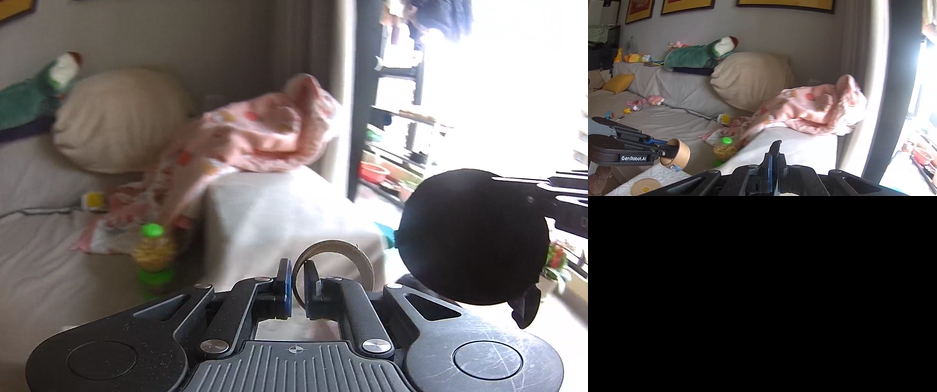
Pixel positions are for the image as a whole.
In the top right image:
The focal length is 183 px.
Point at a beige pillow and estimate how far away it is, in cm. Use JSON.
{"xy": [751, 79], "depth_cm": 95.7}
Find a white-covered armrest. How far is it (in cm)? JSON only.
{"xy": [795, 147], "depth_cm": 48.4}
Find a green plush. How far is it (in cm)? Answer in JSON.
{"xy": [697, 57], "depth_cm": 99.6}
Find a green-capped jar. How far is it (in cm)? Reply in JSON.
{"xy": [725, 149], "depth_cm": 60.3}
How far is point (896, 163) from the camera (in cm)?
180.4
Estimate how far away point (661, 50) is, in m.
1.424
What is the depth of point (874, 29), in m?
0.509
